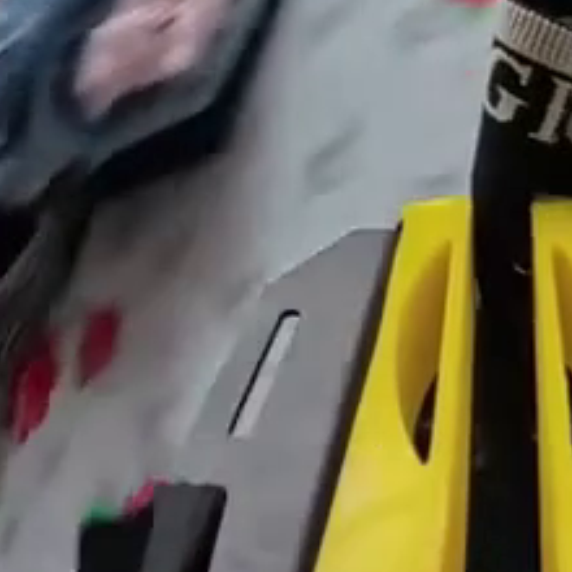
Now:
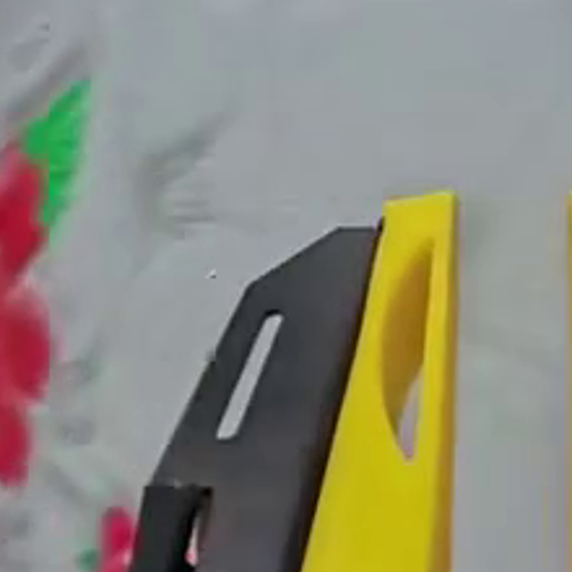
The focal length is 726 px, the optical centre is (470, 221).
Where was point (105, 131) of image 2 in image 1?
hidden
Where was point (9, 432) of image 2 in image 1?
out of view
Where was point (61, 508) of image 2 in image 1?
out of view
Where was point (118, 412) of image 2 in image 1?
out of view
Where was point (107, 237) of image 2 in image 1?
out of view
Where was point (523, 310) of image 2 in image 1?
out of view
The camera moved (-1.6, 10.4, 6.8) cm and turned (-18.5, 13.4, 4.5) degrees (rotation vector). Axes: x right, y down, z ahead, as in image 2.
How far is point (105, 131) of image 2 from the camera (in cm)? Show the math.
Match in image 1: hidden, so can't triangulate
Estimated depth ~ 29.2 cm
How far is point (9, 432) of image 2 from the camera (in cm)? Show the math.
Match in image 1: out of view, so can't triangulate
Estimated depth ~ 31.6 cm
